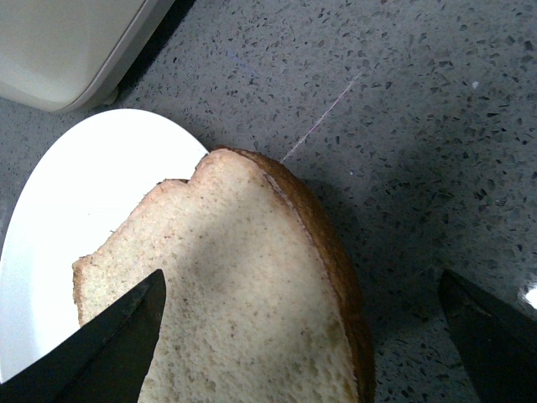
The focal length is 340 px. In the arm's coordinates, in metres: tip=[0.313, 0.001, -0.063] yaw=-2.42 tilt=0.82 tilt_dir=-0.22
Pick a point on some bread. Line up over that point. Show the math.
Bread: at (263, 325)
Going straight down, the gripper lands at: (295, 280)
Gap right in the image: about -0.005 m
Gap up in the image: about -0.012 m
Image right, in the arm's axes = (cos(yaw), sin(yaw)) = (cos(-2.42), sin(-2.42)) = (-0.751, -0.661)
Image up, in the arm's axes = (-sin(yaw), cos(yaw)) = (0.661, -0.751)
Move = gap right * image right + gap up * image up = -0.005 * (-0.751, -0.661) + (-0.012) * (0.661, -0.751) = (-0.004, 0.012) m
Goal = tip + move = (0.313, 0.001) + (-0.004, 0.012) = (0.309, 0.013) m
Length of the move = sqrt((-0.004)^2 + 0.012^2) = 0.013 m
Lined up before the move (within 0.02 m)? 0.013 < 0.02, so yes
